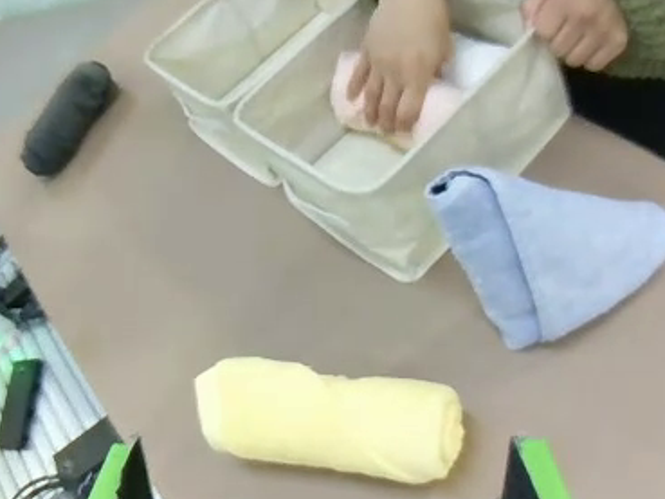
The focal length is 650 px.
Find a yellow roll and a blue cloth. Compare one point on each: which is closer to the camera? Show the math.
Yellow roll: at (265, 411), depth ≈ 54.1 cm
Blue cloth: at (550, 258), depth ≈ 48.2 cm
Depths: 48.2 < 54.1
Answer: blue cloth
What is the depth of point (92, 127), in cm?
100.3
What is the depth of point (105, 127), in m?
0.98
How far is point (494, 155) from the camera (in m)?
0.61
